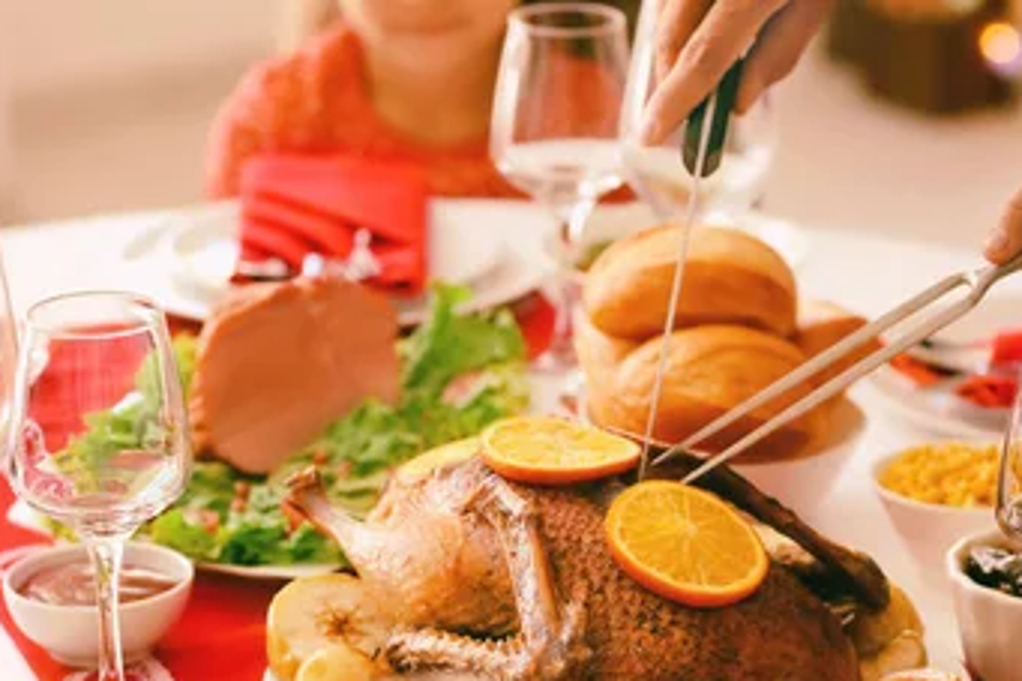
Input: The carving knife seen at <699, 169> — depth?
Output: 6.0 feet.
